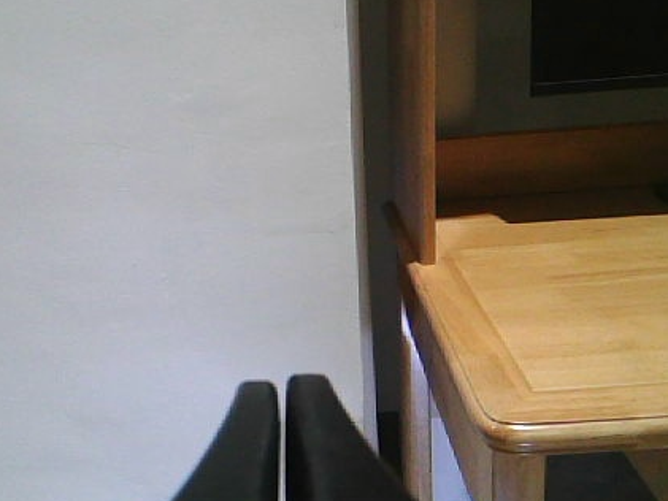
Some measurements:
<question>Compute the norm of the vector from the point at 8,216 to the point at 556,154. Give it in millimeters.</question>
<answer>603</answer>
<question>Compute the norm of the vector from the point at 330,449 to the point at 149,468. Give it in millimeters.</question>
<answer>852</answer>
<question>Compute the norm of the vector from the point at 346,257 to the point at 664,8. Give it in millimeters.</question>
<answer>411</answer>
